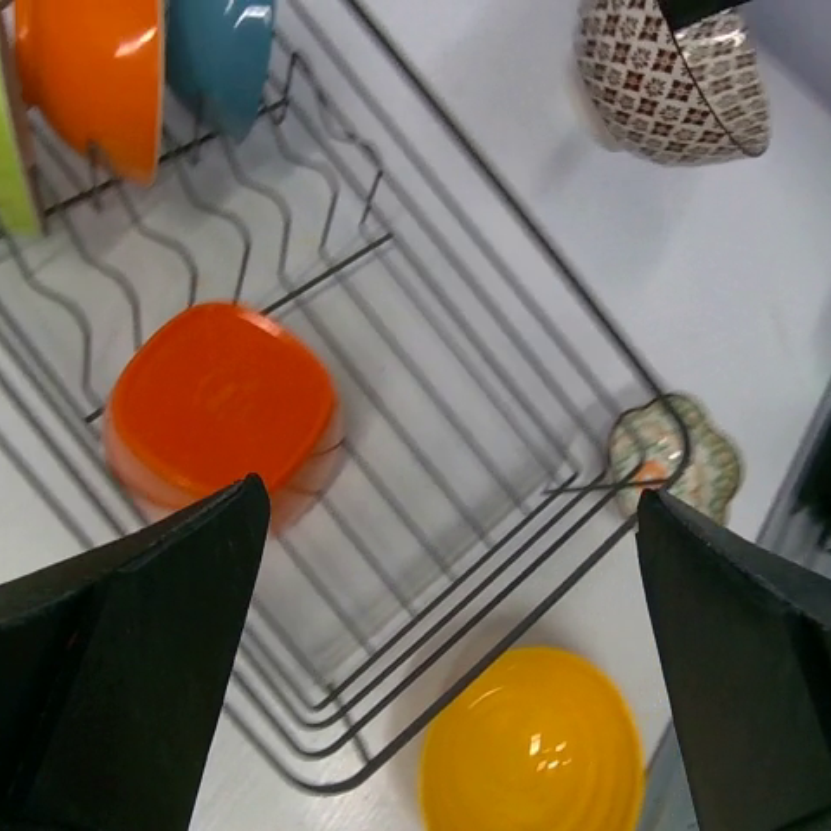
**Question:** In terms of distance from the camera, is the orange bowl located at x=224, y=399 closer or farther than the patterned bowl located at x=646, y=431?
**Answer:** closer

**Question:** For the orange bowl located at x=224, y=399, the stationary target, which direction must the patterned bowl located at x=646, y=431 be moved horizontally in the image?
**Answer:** left

